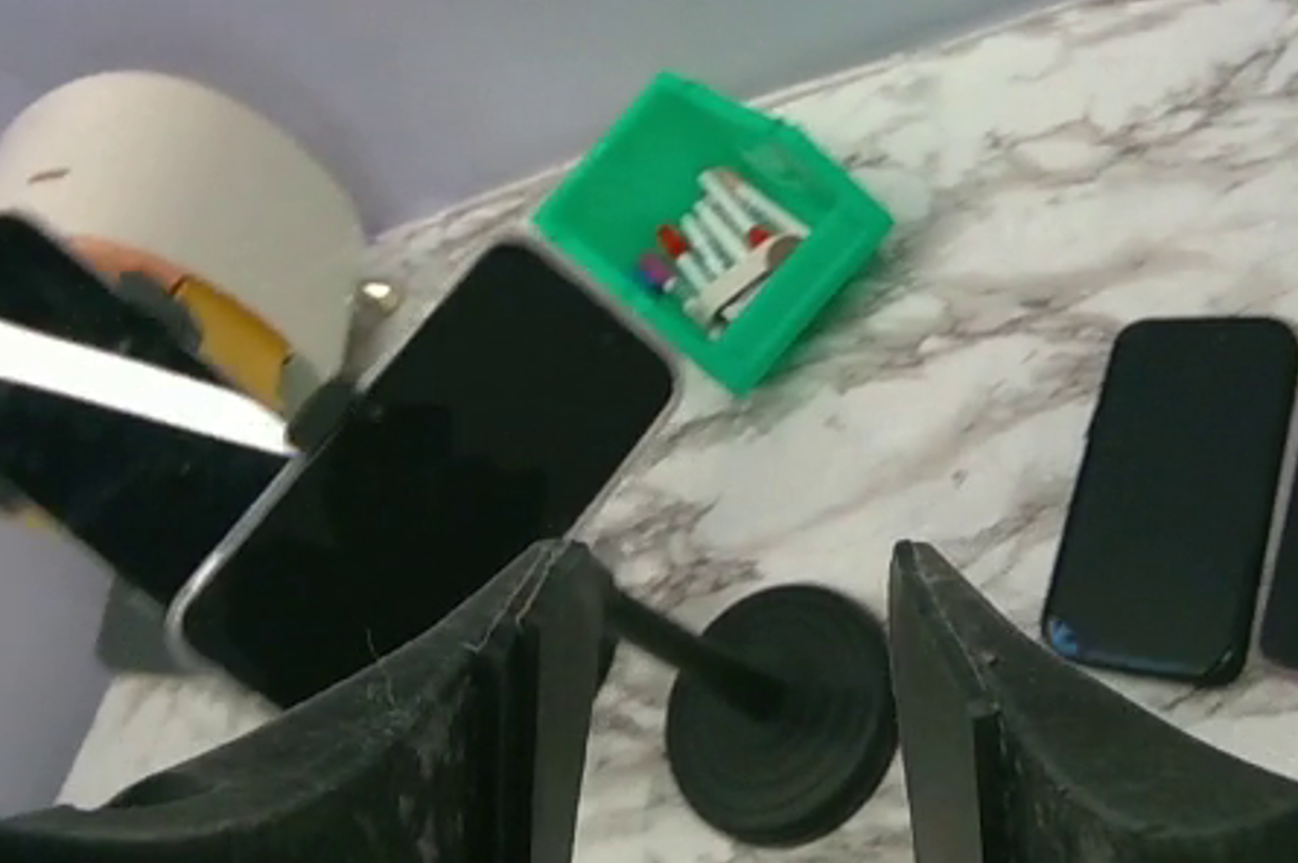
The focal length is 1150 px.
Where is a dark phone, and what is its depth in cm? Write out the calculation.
Position in the image: (491, 432)
Opposite edges: (259, 690), (601, 307)
Span in pixels = √((601 − 259)² + (690 − 307)²) = 513 px
Physical span ≈ 14.1 cm
Depth = focal length × physical span / span in pixels = 1150 × 14.1 / 513 = 31.6 cm
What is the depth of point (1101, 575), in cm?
43.3
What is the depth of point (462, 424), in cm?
32.4
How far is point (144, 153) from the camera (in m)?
0.68
